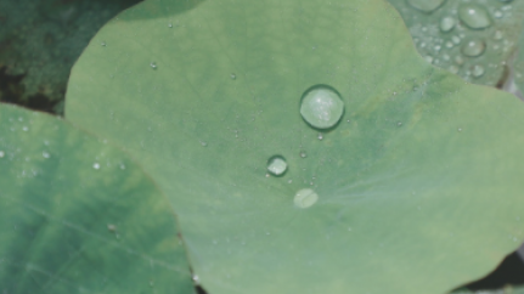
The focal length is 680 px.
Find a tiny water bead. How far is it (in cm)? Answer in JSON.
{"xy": [321, 107], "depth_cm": 21.6}
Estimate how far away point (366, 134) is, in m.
0.215
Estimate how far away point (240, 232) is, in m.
0.201
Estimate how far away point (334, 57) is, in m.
0.220
